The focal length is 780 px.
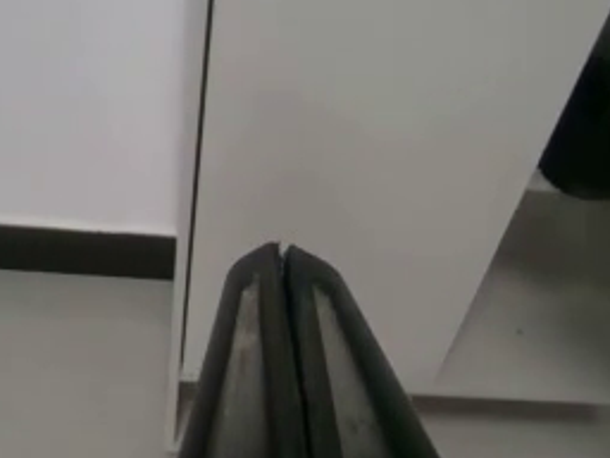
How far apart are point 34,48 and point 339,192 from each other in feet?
1.413

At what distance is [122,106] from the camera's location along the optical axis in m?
0.918

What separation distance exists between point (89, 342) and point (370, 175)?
0.525 m

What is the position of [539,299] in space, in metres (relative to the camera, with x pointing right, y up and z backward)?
(0.282, -0.087, -0.976)

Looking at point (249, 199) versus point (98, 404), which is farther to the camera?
point (98, 404)

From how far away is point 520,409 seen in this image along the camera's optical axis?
1.005 metres

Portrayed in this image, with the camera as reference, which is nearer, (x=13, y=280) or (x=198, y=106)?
(x=198, y=106)

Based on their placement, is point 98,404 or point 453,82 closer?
point 453,82

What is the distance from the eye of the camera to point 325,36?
0.552 meters

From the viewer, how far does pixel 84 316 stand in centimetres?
102.0

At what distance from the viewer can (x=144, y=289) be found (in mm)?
1073

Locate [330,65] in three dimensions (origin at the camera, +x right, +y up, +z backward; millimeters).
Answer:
(15, 114, -566)

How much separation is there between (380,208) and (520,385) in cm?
33.4

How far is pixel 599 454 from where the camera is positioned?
3.222ft

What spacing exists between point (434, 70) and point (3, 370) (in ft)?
2.158

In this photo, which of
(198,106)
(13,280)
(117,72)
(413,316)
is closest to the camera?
(198,106)

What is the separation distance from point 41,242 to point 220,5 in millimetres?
611

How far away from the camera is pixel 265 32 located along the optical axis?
542 millimetres

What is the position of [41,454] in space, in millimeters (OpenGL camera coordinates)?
(-310, -264, -865)

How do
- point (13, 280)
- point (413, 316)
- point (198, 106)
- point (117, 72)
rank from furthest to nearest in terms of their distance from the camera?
point (13, 280) → point (117, 72) → point (413, 316) → point (198, 106)

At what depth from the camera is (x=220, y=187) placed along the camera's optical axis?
2.054 ft

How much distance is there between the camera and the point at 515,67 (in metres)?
0.589

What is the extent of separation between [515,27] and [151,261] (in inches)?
25.32
